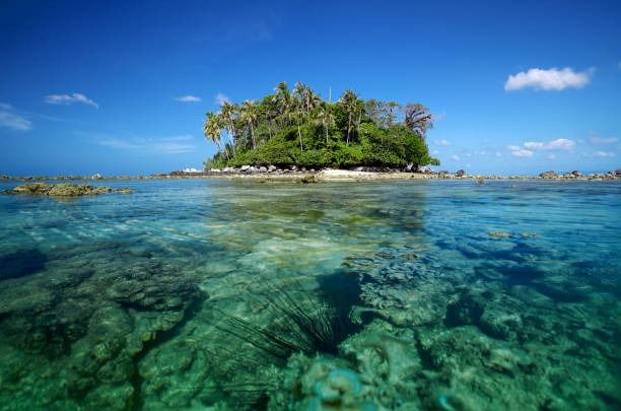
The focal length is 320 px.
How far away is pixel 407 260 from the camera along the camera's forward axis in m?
5.33

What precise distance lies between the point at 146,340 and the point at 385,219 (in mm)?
7701

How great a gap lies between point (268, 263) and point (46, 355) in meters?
3.02

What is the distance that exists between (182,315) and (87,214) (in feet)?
32.7

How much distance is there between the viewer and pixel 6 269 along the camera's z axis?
4992 mm

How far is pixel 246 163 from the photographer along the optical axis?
6162 centimetres

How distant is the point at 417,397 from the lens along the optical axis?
7.47 feet

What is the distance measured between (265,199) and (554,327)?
14.2 m

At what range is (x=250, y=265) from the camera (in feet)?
17.1

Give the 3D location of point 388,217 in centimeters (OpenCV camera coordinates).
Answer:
(247, 39, 1006)

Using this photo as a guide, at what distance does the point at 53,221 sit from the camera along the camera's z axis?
9.56 meters

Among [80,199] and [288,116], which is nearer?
[80,199]

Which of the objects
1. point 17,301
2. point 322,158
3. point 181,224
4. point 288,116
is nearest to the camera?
point 17,301

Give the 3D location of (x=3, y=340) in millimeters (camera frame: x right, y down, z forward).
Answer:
(-2872, 1263, 2963)

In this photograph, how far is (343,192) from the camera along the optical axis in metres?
20.6

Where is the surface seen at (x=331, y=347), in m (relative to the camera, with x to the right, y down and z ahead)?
(0.19, 1.29, 2.88)

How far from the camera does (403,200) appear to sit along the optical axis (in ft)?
51.8

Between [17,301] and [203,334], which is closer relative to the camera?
[203,334]

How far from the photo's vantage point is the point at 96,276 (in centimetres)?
465

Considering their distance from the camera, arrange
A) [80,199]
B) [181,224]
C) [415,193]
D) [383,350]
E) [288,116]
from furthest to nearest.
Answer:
[288,116] → [415,193] → [80,199] → [181,224] → [383,350]

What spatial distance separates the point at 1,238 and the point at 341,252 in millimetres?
7739

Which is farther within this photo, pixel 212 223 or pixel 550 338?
pixel 212 223

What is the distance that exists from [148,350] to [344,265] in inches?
119
